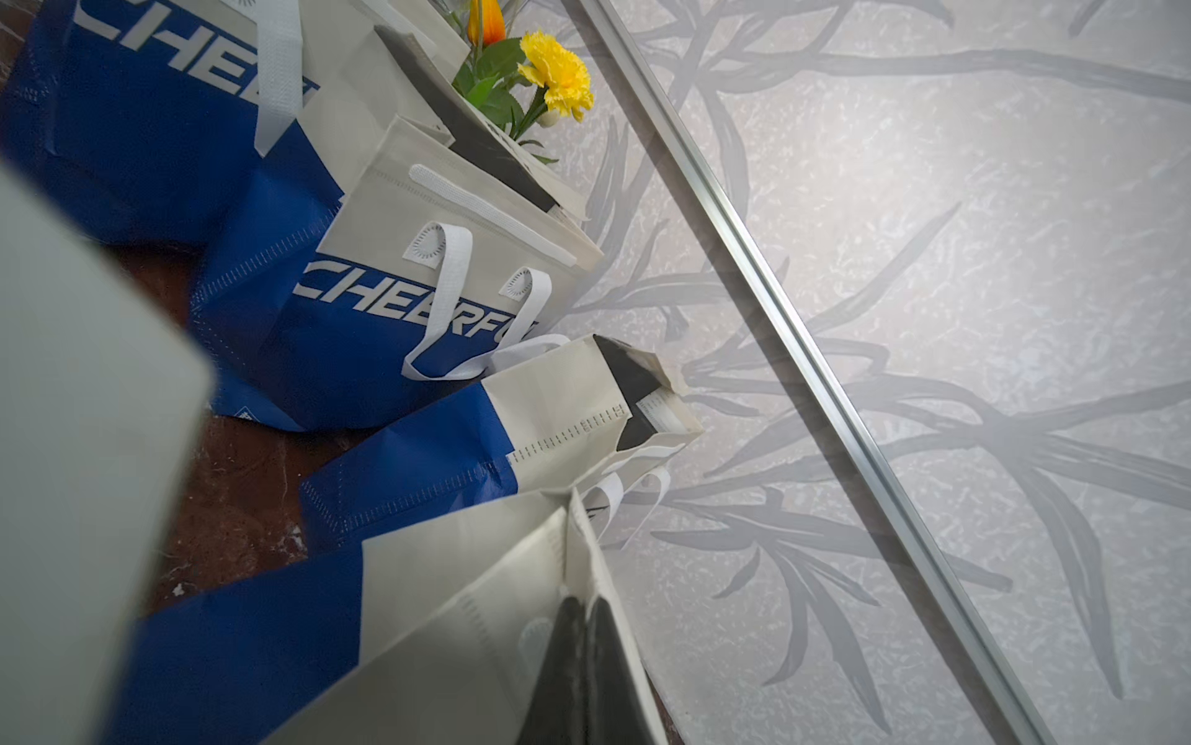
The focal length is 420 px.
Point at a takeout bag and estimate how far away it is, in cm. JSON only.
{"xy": [580, 417], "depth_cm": 25.9}
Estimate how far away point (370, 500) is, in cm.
28.8
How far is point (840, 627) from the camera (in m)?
0.545
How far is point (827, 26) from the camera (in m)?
0.486
